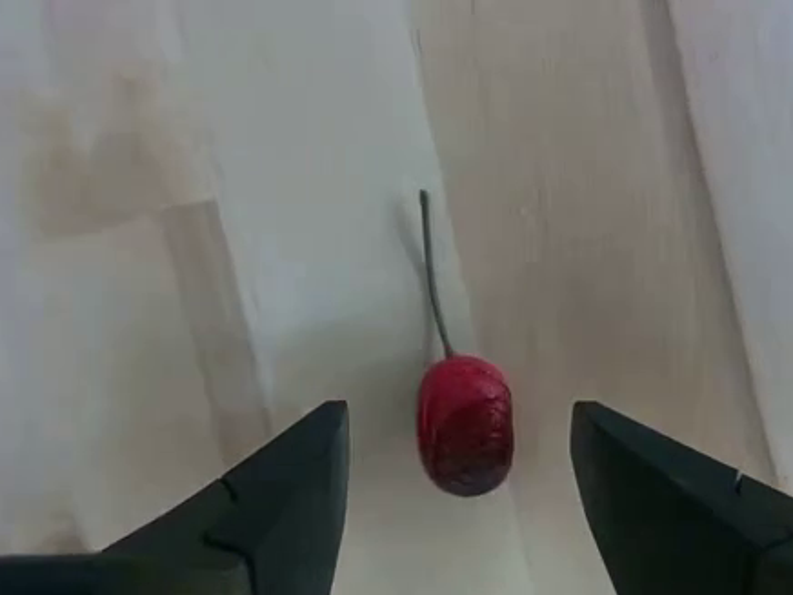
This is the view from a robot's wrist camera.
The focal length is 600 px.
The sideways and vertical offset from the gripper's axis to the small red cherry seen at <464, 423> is 3 mm to the left and 3 mm up.
